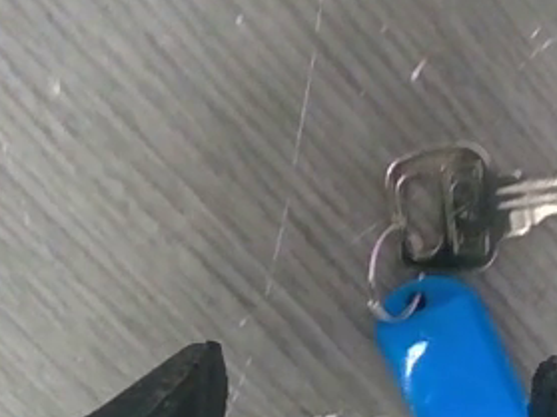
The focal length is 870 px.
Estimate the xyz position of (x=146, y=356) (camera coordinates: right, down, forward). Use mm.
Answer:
(-25, 29, 174)

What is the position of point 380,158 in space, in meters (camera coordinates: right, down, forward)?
(0.019, -0.009, 0.160)

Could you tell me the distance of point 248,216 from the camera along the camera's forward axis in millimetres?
165

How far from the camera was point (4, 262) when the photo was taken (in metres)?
0.173

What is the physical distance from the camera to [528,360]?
165 mm

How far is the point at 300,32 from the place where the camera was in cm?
15.7

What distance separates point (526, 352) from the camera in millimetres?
165

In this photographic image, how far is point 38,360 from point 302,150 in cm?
6.7

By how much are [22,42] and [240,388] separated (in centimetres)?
7.6

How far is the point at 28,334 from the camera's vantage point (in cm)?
17.5

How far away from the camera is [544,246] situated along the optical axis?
0.525ft

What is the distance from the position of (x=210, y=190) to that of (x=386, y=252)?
3.5 cm

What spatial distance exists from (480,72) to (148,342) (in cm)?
8.2

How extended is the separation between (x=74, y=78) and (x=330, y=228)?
5.3 cm

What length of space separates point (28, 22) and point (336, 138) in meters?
0.058

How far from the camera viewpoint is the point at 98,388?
176 mm

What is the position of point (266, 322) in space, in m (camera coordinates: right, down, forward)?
(-0.002, 0.022, 0.169)

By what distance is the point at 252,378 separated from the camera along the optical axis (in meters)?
0.172
